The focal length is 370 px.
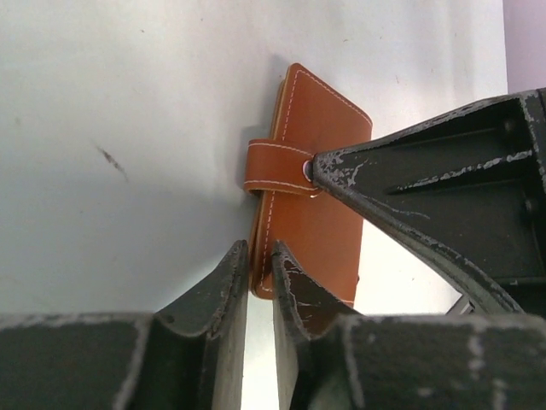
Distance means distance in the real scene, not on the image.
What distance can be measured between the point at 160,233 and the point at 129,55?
0.206 ft

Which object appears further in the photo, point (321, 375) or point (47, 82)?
point (47, 82)

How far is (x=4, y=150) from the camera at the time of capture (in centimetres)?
9.8

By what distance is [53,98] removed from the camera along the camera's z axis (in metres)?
0.107

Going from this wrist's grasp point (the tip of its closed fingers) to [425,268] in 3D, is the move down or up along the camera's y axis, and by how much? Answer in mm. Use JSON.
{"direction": "down", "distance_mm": 35}

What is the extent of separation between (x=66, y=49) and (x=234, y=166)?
7.4 centimetres

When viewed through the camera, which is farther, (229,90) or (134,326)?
(229,90)

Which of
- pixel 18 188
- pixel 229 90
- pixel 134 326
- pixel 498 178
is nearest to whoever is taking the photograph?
pixel 134 326

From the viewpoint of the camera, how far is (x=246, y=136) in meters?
0.164

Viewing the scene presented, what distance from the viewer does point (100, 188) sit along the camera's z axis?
0.382 feet

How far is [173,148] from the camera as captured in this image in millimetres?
136

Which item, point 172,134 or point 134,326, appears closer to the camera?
point 134,326

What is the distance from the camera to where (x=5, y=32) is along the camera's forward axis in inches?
3.87

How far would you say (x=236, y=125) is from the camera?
0.525ft

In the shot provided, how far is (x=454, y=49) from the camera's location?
0.375 metres

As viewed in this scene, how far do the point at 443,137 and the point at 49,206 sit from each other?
0.142 meters

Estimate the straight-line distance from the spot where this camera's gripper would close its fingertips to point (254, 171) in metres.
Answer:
0.033

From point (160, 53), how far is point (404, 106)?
21.1 centimetres

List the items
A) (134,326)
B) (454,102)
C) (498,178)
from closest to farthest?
(134,326)
(498,178)
(454,102)

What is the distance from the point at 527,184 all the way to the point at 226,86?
0.118 meters

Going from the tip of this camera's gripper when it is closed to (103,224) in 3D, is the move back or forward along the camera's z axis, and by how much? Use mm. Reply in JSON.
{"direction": "back", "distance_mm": 32}

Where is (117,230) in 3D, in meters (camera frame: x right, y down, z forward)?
(-0.052, 0.008, 0.120)

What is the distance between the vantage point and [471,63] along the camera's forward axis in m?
0.417

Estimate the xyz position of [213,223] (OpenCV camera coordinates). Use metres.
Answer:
(-0.024, 0.007, 0.150)

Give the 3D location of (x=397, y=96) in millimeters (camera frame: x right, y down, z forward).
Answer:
(94, -82, 277)

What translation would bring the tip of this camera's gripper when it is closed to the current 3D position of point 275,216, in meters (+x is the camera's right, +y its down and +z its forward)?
(0.007, -0.013, 0.012)

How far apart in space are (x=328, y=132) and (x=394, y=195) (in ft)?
0.176
